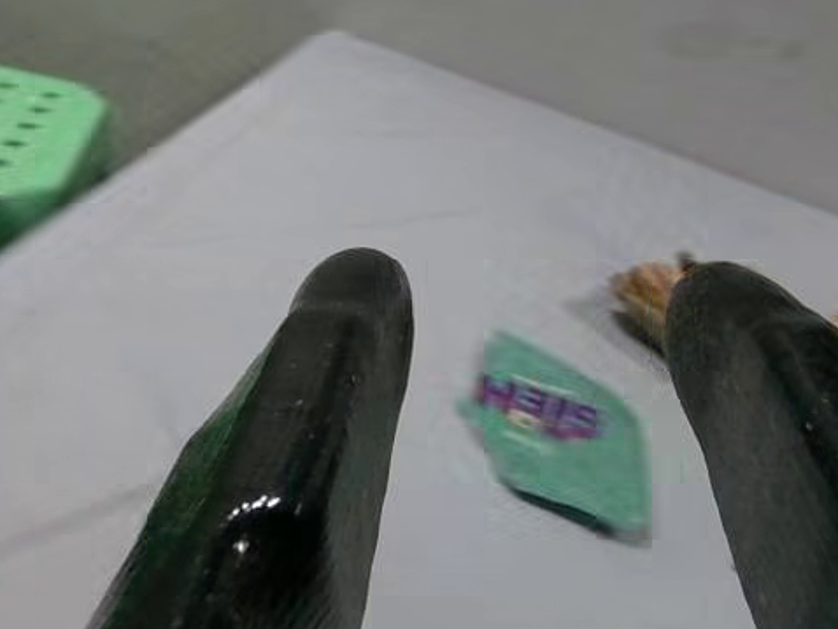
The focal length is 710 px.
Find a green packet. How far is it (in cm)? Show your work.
Location: (558, 430)
Endpoints: (471, 392), (650, 482)
Size in the image = √((650 - 471)² + (482 - 392)²) = 200 px
Real size ≈ 7.7 cm
Depth = focal length × real size / size in the image = 710 × 7.7 / 200 = 27.3 cm
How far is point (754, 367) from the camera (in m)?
0.077
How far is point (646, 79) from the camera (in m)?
0.888
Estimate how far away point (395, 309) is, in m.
0.091
